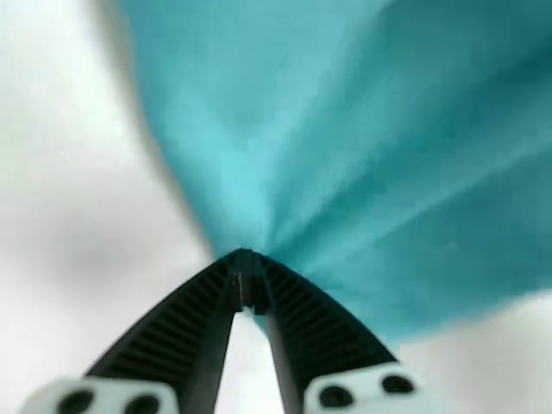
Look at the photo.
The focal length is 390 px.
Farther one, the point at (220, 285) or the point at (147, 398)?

the point at (220, 285)

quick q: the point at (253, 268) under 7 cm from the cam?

nope

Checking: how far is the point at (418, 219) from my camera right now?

14.1 cm

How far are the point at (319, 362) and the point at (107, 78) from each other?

9.6 cm

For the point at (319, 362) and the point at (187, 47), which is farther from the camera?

the point at (187, 47)

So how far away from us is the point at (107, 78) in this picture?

11.3 cm

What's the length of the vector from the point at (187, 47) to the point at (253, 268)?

6.7 cm

